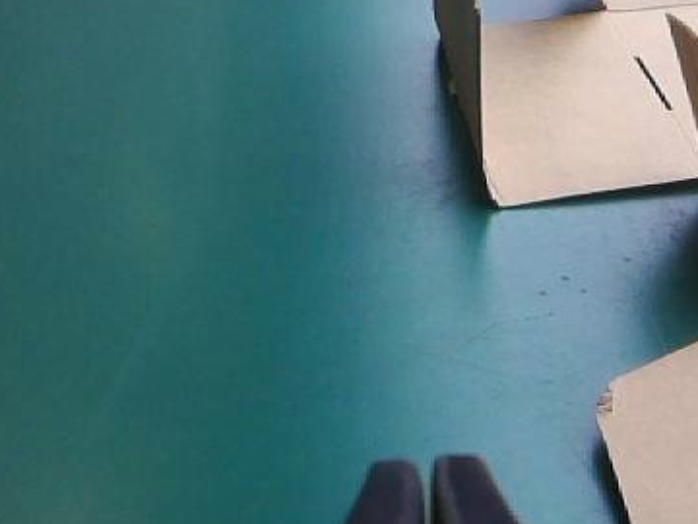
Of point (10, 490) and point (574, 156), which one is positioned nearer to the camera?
point (10, 490)

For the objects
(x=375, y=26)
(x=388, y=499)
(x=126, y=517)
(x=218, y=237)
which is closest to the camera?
(x=388, y=499)

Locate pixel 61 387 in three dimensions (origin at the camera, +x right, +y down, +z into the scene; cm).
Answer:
(-11.0, 4.8, 37.8)

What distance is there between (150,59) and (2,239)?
0.172 metres

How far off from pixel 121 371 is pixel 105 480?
0.173 ft

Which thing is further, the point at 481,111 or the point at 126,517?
the point at 481,111

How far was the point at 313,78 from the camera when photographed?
21.57 inches

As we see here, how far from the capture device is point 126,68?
573 millimetres

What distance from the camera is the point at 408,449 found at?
33.6 cm

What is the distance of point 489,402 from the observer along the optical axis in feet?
1.145

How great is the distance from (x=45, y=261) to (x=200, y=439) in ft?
0.447

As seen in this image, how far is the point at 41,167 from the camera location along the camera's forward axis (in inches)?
19.60

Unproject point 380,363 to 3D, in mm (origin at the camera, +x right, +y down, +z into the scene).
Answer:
(12, 40, 370)

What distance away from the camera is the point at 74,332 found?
0.400 m

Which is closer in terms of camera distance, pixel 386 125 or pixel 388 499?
pixel 388 499

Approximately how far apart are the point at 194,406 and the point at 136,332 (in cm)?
5.1

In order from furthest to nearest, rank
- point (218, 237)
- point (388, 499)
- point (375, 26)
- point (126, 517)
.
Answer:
point (375, 26)
point (218, 237)
point (126, 517)
point (388, 499)

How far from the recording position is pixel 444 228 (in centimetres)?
43.2

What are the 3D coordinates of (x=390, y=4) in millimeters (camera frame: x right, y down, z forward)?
(27, -164, 613)

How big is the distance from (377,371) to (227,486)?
2.82 inches

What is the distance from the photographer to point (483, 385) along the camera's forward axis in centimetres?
35.6

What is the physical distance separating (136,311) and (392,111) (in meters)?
0.184

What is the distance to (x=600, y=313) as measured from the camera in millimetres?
380
